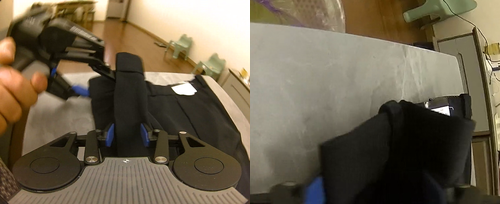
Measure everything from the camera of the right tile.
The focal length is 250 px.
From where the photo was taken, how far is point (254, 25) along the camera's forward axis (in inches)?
5.41

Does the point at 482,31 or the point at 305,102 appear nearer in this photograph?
the point at 305,102

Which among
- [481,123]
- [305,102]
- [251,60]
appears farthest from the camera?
[481,123]

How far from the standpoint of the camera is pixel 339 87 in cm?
20.3

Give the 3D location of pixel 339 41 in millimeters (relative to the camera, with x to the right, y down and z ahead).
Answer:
(-31, -53, 210)

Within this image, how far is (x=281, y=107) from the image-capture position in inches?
5.90

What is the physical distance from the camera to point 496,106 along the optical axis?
5.500 feet

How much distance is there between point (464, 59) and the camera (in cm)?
144.7

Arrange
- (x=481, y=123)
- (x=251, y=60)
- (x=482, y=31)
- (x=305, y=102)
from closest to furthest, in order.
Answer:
(x=251, y=60) → (x=305, y=102) → (x=481, y=123) → (x=482, y=31)

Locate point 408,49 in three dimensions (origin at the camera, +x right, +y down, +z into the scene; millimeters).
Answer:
(46, -73, 340)

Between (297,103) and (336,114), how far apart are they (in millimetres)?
40

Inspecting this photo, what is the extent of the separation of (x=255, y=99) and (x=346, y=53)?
10.3 centimetres

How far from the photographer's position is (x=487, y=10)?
162.8 cm

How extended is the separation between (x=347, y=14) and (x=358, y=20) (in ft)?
0.258

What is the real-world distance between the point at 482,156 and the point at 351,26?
3.538 feet

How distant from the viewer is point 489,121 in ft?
4.601

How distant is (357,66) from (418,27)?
1662 mm

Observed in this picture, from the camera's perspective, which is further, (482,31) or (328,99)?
(482,31)

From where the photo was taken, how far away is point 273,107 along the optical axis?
14.5cm

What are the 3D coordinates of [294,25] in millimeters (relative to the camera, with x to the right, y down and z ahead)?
(-183, -177, 526)

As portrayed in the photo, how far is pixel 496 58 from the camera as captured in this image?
162.5cm

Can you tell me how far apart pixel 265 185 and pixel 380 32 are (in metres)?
1.229

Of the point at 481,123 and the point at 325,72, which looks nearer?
the point at 325,72
